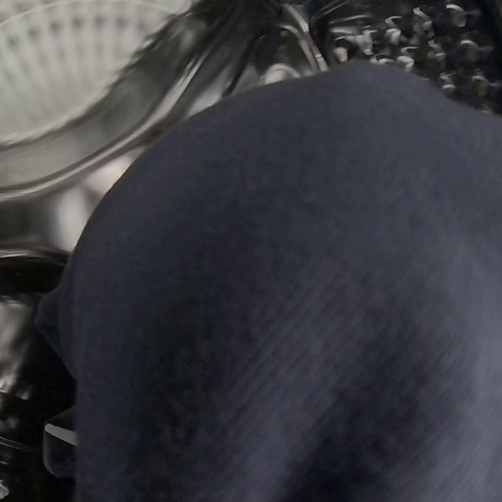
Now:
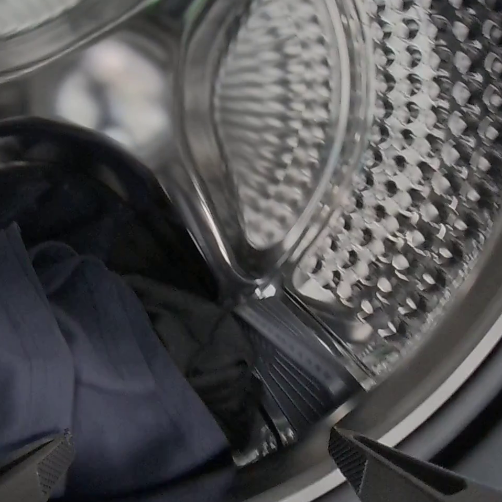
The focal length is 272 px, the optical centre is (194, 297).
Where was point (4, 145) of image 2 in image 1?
[4, 271]
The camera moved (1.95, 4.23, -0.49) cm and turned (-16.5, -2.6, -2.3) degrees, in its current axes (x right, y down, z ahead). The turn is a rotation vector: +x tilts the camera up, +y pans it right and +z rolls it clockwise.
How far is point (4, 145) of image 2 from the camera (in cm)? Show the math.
Match in image 1: (4, 271)
Lens distortion: too large to triangulate
Estimated depth ≈ 15.5 cm
